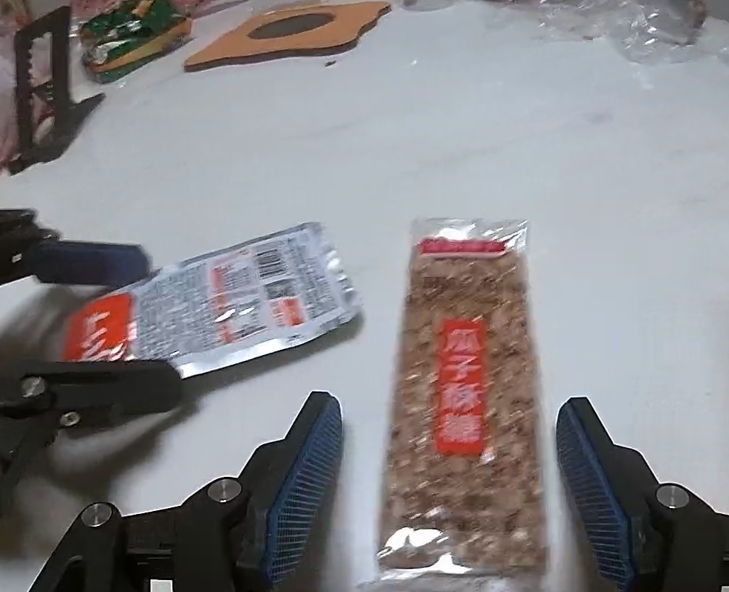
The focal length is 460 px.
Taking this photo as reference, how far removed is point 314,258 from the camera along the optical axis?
173 millimetres

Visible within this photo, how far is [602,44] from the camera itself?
33.4 cm

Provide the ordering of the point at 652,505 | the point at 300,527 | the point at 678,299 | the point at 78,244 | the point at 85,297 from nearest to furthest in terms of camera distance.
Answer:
the point at 652,505 → the point at 300,527 → the point at 678,299 → the point at 78,244 → the point at 85,297

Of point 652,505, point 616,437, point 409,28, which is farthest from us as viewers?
point 409,28

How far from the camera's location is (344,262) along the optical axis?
0.18 m

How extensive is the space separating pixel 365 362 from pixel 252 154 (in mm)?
161

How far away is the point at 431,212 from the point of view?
19.5 centimetres

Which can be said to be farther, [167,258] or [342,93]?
[342,93]

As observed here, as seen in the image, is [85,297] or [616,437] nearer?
[616,437]

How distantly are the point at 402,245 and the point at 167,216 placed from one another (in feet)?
0.42

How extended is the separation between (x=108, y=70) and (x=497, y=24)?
0.45 m

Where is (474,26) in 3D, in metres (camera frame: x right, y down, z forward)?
(0.098, -0.264, 0.382)

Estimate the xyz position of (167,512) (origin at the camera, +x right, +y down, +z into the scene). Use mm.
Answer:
(-41, 43, 78)

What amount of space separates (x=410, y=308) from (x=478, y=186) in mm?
87

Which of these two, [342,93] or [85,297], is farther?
[342,93]

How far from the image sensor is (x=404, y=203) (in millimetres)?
202

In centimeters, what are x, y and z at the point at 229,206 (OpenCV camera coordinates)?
(-6.9, -4.4, 22.2)

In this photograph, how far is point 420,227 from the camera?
18.8 cm

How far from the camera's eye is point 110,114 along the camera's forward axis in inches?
14.33

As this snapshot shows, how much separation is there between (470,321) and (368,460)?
0.173 feet

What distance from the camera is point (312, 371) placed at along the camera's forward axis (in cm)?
14.9

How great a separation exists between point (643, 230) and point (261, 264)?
0.526 feet

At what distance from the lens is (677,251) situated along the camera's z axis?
159 mm
